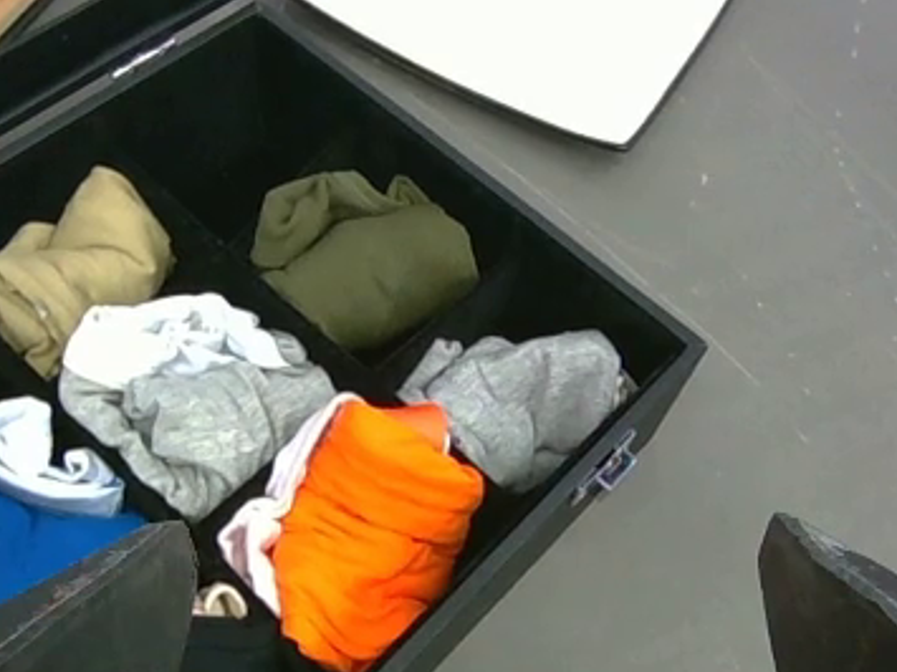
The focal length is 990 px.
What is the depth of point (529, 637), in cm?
37.7
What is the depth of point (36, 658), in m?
0.097
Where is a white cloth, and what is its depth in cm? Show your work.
Pixel: (180, 334)
Endpoints: (65, 354), (257, 327)
Size in the image = √((257 - 65)² + (354 - 327)²) = 194 px
Real size ≈ 6.8 cm
Depth = focal length · real size / size in the image = 990 · 6.8 / 194 = 34.7 cm
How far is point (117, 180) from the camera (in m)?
0.393
